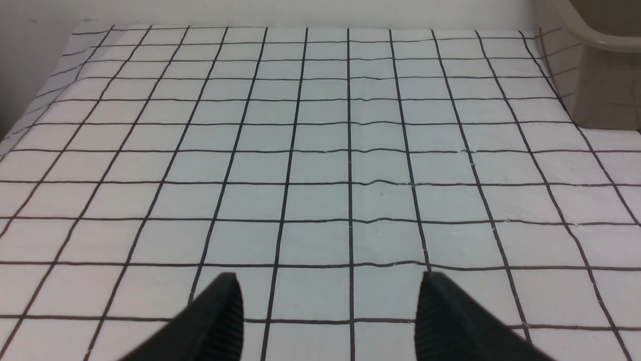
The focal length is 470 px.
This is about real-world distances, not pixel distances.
The spot at 440,226 lies at a distance from the spot at 232,209 of about 145 millimeters.
From the viewpoint of this photo, the spot at 472,293 is 276 millimeters away.
A straight line from the spot at 287,35 to the spot at 516,58 would be 247 millimeters long.
From where the picture was taken, the spot at 227,86 is about 458 millimeters away.
The z-distance from the camera to the spot at 232,209 is 332 millimeters.
